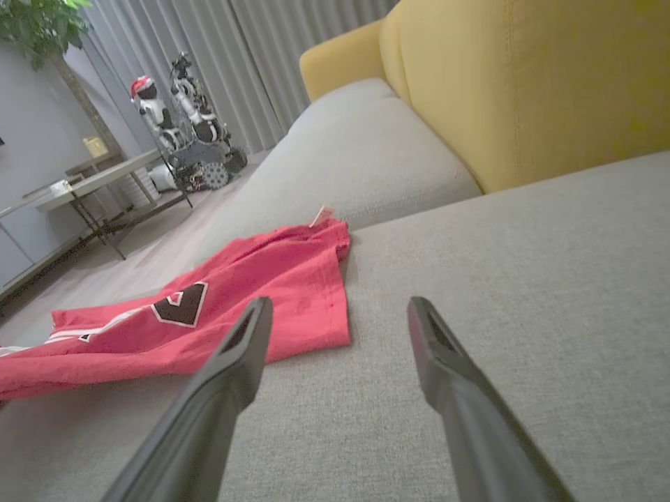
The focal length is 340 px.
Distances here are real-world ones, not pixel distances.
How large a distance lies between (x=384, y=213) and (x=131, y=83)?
12.981 ft

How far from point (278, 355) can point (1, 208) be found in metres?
2.984

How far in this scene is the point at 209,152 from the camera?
2.935m

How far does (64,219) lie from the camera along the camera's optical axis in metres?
2.302

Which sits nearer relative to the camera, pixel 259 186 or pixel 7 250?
pixel 259 186

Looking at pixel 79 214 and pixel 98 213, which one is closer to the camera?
pixel 79 214

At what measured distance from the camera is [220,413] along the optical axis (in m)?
0.073

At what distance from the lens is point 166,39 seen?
10.924 ft

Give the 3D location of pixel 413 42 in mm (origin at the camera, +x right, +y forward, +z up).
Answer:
(229, 1046, 608)

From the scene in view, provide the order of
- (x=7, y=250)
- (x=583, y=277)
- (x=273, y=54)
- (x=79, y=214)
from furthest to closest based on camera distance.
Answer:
1. (x=273, y=54)
2. (x=79, y=214)
3. (x=7, y=250)
4. (x=583, y=277)

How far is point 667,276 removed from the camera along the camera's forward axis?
8.13 inches

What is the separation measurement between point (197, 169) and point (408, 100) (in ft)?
6.924

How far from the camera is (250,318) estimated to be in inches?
3.94

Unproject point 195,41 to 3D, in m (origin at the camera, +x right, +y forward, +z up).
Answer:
(-1.293, 3.322, 1.947)

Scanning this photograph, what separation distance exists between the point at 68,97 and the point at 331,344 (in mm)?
3883

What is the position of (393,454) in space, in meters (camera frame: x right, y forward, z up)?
(0.030, 0.168, -0.105)

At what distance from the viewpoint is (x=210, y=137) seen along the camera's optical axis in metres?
2.863

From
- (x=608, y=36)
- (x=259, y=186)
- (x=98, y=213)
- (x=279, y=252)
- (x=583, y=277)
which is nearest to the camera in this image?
(x=583, y=277)

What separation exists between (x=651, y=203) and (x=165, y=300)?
42.1 cm

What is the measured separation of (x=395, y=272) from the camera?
303 mm

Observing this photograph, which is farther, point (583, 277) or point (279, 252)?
point (279, 252)

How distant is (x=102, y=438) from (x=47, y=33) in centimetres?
361.7

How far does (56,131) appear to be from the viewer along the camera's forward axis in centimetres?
283.2
